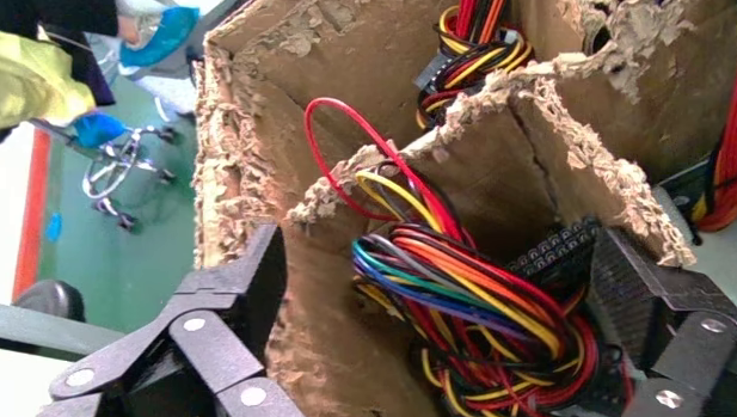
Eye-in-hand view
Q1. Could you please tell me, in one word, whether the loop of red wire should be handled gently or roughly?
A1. Gently

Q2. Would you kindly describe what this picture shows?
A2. A dark two-fingered gripper reaches over a worn cardboard box whose torn-edged compartments hold bundles of multicoloured wires, with a green floor and a wheeled chair base in the background.

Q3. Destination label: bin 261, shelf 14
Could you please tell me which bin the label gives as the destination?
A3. The label gives bin 261.

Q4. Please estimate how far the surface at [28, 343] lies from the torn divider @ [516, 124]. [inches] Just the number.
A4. 21.8

